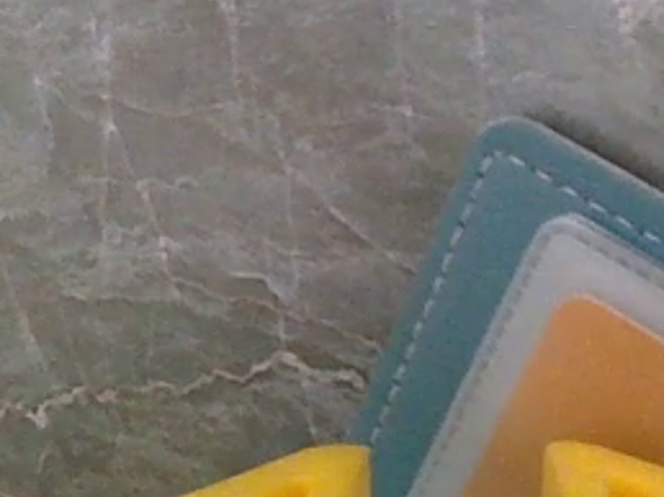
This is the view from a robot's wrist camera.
Query: How far into the scene is point <595, 106>, counting from the camera in mm?
Result: 97mm
Query: Tell me whether point <168, 101> is closer to the camera than point <539, 493>. True or false?
Result: False
Query: delta depth point <184, 374> vs point <603, 415> in mm?
Result: 37mm
